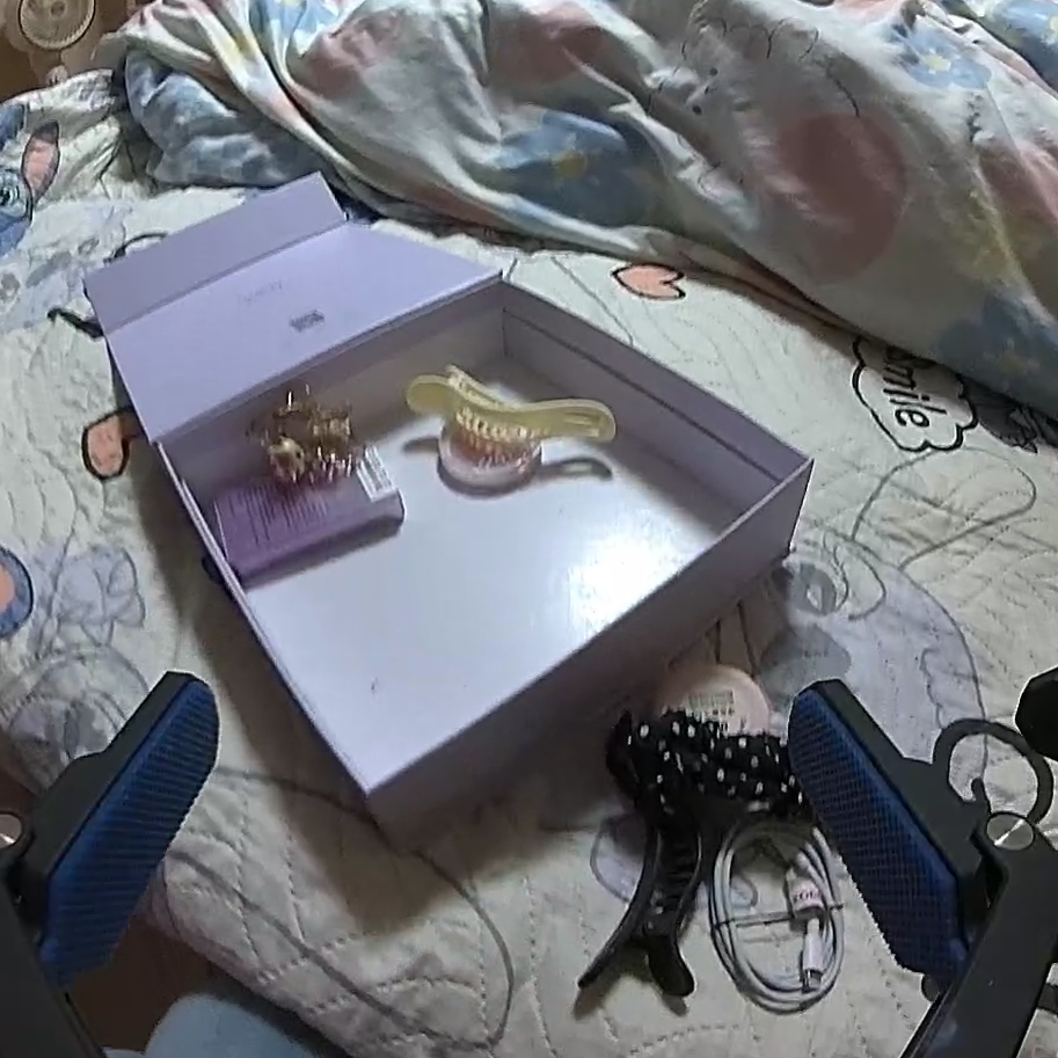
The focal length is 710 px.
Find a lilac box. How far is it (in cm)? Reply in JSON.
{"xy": [445, 647], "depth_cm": 29.7}
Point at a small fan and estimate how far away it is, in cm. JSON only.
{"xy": [52, 9], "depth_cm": 122.4}
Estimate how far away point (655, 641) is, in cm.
26.5
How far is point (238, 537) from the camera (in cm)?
33.5
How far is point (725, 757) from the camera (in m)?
0.22
